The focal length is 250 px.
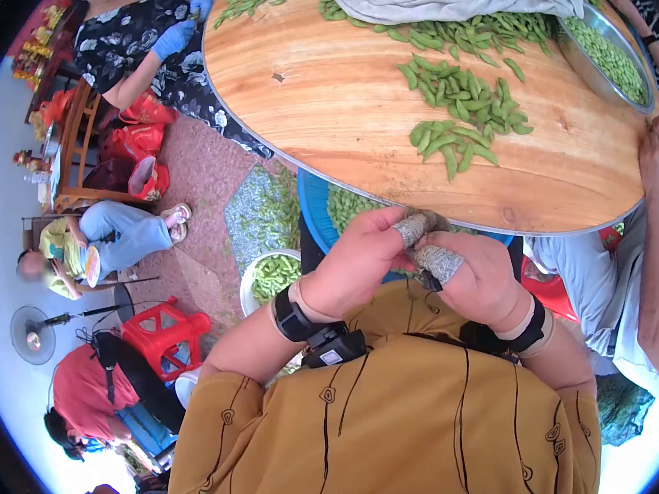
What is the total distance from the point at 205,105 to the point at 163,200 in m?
1.138

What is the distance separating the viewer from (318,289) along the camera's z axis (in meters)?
0.224

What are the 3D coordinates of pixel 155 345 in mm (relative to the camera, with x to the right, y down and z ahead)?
(-836, 471, 931)

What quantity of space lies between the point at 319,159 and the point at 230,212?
3.495 feet

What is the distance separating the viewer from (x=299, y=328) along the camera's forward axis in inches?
9.17

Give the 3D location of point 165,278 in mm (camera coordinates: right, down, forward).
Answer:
(-1115, 219, 1454)

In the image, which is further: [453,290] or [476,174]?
[476,174]

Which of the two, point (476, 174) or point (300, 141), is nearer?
point (476, 174)

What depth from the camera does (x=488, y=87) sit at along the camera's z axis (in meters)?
0.229

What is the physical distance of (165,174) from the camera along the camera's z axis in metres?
1.379

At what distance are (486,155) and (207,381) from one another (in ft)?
1.360

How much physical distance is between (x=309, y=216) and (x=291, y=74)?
253 mm

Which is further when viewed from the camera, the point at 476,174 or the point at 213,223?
the point at 213,223

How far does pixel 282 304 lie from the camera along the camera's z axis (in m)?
0.244

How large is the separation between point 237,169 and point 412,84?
1154 mm

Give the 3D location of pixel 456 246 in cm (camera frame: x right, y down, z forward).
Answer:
(10.2, 0.0, 18.6)

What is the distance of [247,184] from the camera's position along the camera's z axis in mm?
1210

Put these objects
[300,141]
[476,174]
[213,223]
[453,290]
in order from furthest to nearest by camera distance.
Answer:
1. [213,223]
2. [300,141]
3. [476,174]
4. [453,290]

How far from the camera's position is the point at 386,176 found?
0.280m

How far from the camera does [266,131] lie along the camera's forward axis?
0.324 m

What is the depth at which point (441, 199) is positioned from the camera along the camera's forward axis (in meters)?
0.266

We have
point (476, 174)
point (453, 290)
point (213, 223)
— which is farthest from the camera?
point (213, 223)

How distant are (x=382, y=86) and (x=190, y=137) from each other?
1.491 metres
